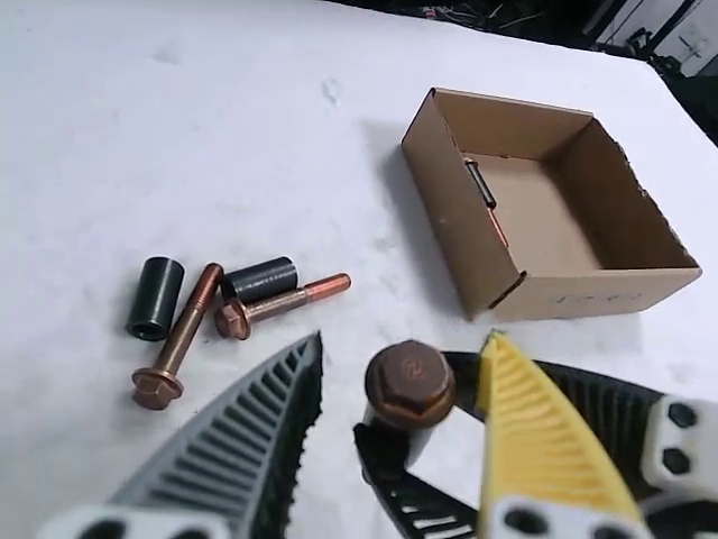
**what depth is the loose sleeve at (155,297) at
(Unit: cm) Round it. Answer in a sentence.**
The loose sleeve at (155,297) lies at roughly 22 cm from the camera.

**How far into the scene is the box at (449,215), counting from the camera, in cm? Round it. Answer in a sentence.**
In this image, the depth of the box at (449,215) is roughly 31 cm.

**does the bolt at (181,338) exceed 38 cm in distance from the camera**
No

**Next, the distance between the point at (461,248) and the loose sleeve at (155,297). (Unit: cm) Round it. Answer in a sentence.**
The Euclidean distance from the point at (461,248) to the loose sleeve at (155,297) measures 17 cm.

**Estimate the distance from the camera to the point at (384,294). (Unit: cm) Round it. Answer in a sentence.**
From the lens, the point at (384,294) is about 28 cm away.

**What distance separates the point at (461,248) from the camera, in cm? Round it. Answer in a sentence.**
Seen from the camera, the point at (461,248) lies at a depth of 29 cm.

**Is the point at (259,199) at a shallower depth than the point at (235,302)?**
No

